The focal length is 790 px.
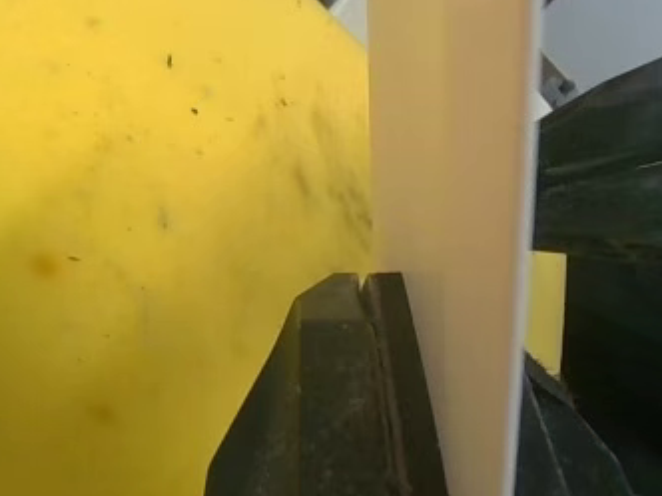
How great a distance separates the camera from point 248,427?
69 millimetres

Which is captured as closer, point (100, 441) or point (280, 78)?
point (100, 441)

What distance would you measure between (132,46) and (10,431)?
137 millimetres

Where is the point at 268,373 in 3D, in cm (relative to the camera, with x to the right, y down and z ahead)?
(-0.6, 1.2, 7.5)

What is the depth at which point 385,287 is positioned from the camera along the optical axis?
87mm

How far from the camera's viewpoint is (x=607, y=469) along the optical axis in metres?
0.067

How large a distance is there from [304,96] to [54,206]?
0.136 metres

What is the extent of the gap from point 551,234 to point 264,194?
143mm

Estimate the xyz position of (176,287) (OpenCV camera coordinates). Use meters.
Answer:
(-0.038, 0.010, 0.195)

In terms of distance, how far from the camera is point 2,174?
178 millimetres

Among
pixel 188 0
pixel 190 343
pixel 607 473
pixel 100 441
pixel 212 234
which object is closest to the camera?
pixel 607 473

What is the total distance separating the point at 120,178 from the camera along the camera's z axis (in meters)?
0.204

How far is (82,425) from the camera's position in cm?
15.5

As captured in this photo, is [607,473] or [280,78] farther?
[280,78]

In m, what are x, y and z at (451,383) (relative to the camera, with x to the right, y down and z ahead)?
(0.010, 0.011, 0.062)

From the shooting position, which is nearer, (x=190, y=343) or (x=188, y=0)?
(x=190, y=343)

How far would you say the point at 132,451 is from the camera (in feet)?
0.524

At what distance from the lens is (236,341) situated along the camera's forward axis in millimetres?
198

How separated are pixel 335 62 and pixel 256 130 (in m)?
0.091

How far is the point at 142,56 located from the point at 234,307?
0.296 feet

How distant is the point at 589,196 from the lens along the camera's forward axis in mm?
111

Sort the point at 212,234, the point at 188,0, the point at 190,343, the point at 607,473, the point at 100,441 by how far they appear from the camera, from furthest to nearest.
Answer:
the point at 188,0 → the point at 212,234 → the point at 190,343 → the point at 100,441 → the point at 607,473
